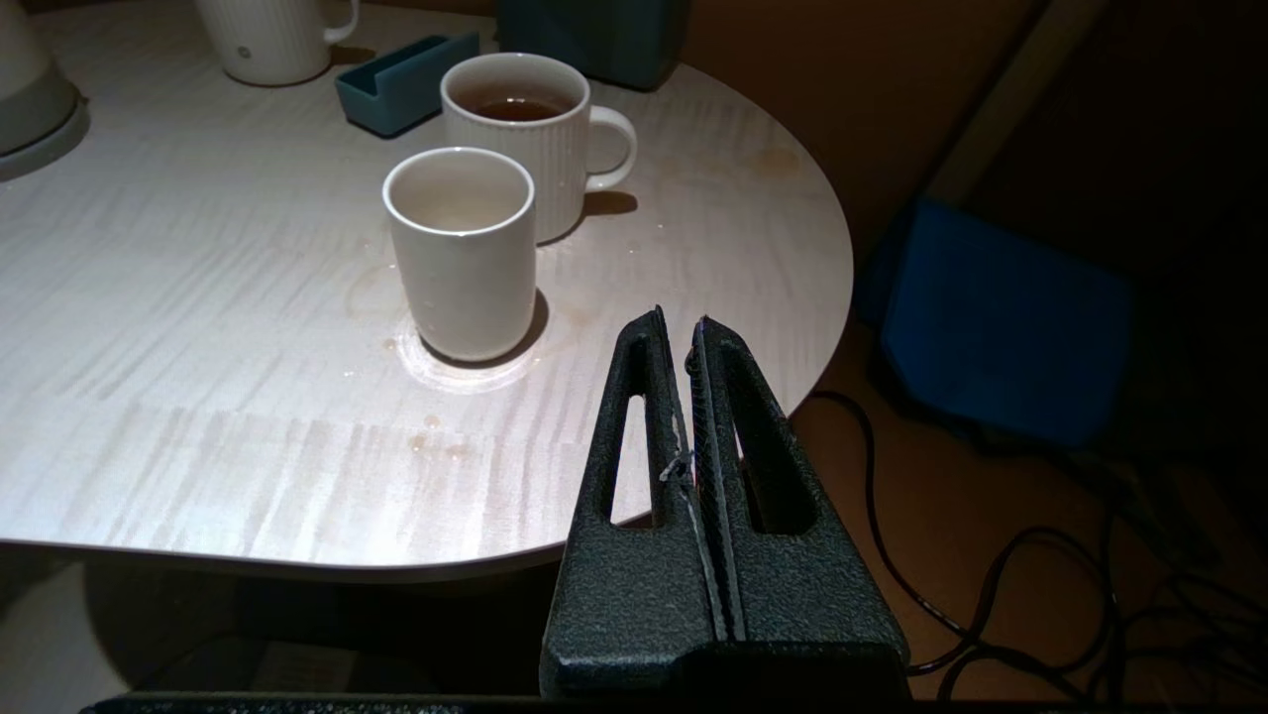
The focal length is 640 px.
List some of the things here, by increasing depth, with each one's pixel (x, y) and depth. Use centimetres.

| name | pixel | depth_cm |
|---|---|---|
| white handleless cup | [462, 217] | 35.8 |
| white ribbed mug | [554, 150] | 38.6 |
| blue box | [385, 95] | 49.0 |
| black cable | [1234, 649] | 62.1 |
| blue box | [979, 322] | 76.3 |

